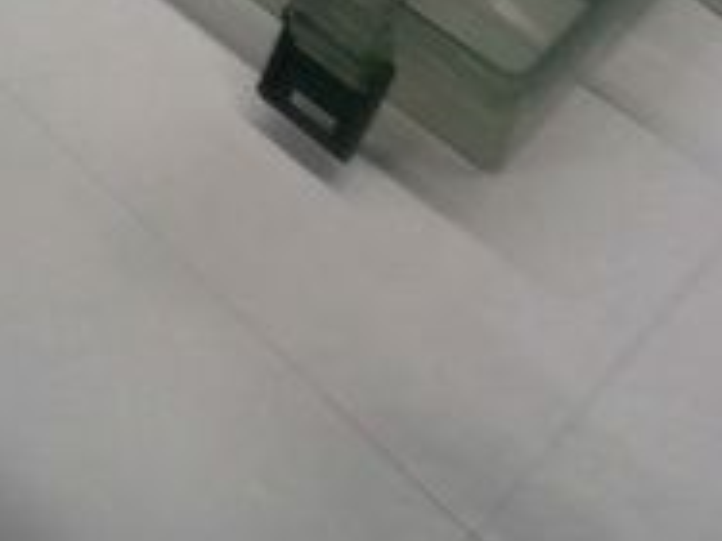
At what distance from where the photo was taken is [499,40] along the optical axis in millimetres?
198

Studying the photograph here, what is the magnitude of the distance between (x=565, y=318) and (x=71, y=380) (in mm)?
103

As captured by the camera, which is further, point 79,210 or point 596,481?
point 79,210

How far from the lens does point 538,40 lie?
7.80 inches

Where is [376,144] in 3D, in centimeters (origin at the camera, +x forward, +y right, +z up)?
(19.0, 0.3, 2.9)

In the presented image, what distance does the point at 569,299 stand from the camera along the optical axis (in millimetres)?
177

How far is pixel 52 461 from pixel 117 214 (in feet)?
0.178

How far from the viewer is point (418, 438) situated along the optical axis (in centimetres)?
16.8

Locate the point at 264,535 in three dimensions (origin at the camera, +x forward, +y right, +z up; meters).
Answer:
(0.163, -0.019, -0.050)

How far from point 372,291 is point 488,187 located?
35mm

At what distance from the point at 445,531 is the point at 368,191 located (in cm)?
7.2

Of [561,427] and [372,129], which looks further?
[372,129]

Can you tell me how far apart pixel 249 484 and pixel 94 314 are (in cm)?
4.9

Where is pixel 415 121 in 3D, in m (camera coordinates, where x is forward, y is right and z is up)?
(0.188, 0.012, 0.034)

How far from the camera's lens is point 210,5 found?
0.204 meters

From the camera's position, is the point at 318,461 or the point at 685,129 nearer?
the point at 318,461

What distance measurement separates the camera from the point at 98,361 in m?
0.175

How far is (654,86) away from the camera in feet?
0.634

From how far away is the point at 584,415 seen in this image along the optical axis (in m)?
0.169

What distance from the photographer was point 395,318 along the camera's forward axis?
176mm

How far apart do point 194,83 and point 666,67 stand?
4.34 inches
